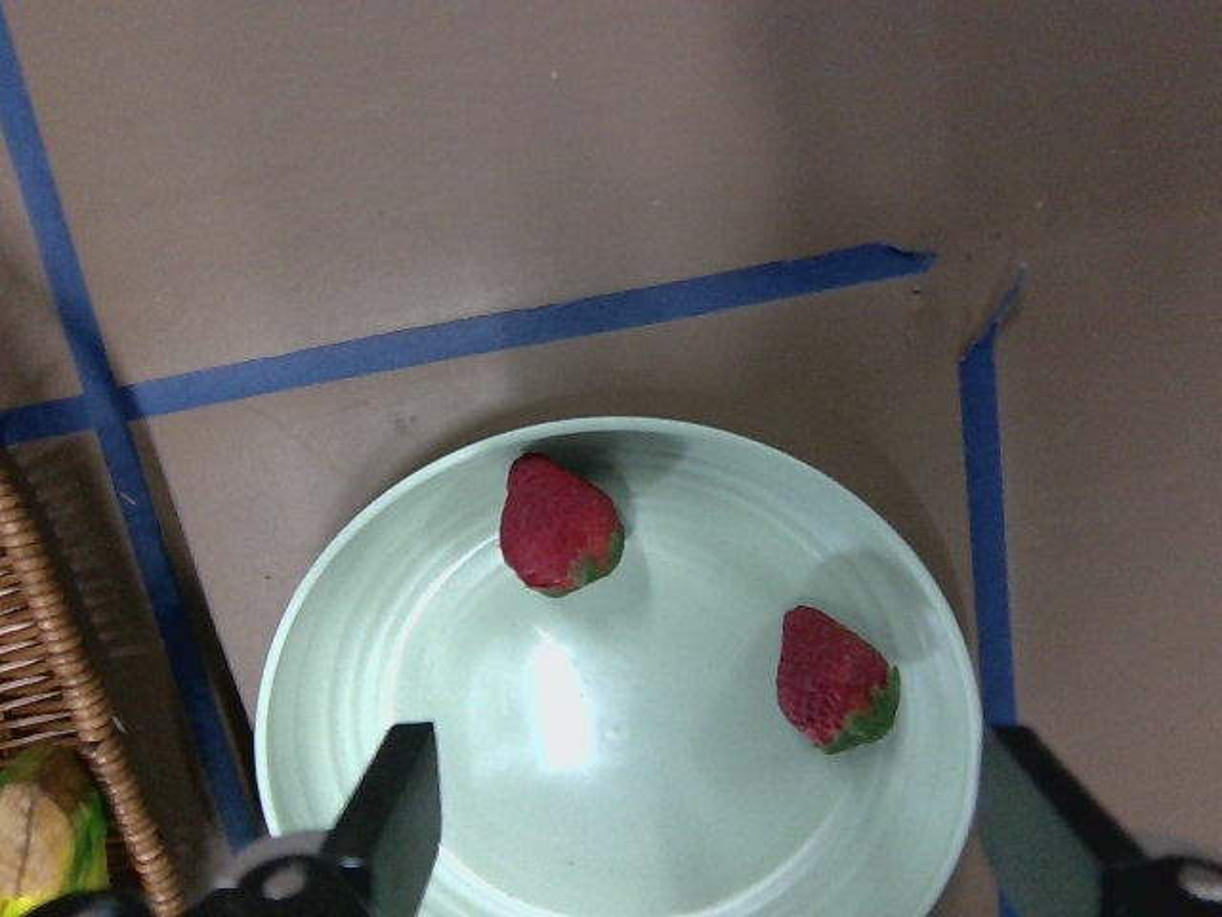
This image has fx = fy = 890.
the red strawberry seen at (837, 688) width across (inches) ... 1.4
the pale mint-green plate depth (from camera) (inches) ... 10.5
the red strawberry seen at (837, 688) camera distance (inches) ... 9.1
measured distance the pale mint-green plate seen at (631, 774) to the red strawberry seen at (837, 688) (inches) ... 2.8
